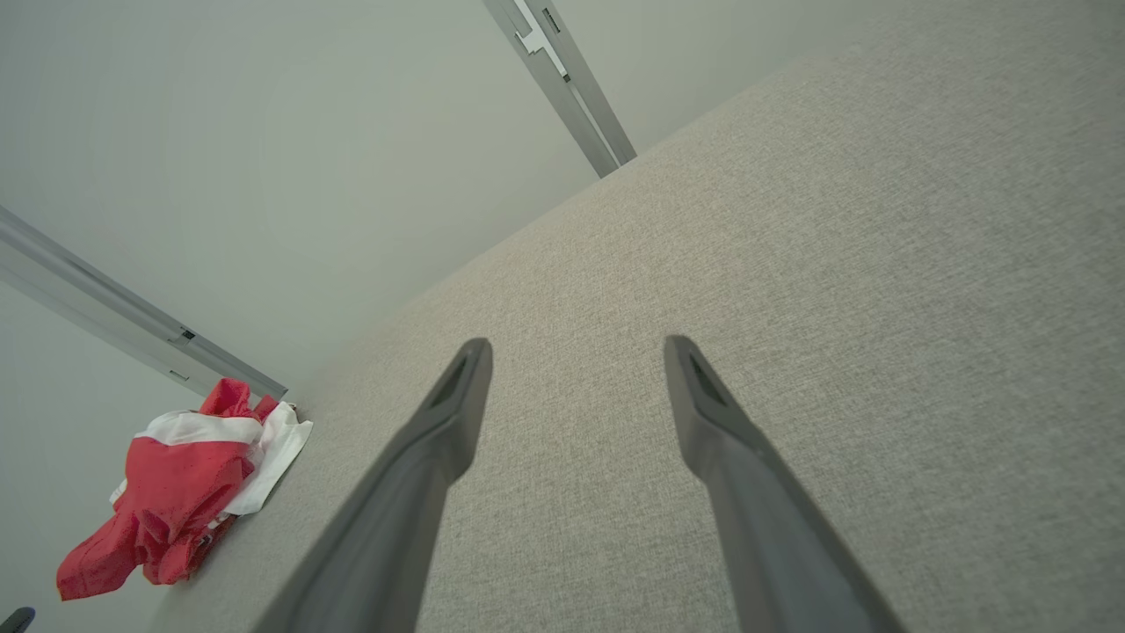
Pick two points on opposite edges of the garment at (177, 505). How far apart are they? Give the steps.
Real span ≈ 8.8 cm
Endpoints: (124, 474), (210, 525)
Apparent span = √((210 - 124)² + (525 - 474)²) = 100 px
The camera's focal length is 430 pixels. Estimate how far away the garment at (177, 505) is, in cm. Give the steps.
Distance from the camera = focal length · real span / apparent span = 430 · 8.8 / 100 = 37.8 cm
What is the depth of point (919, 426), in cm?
15.3
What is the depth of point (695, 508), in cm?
18.1
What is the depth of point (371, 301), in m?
0.951
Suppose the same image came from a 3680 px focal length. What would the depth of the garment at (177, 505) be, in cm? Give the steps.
Distance from the camera = focal length · real span / apparent span = 3680 · 8.8 / 100 = 323.8 cm
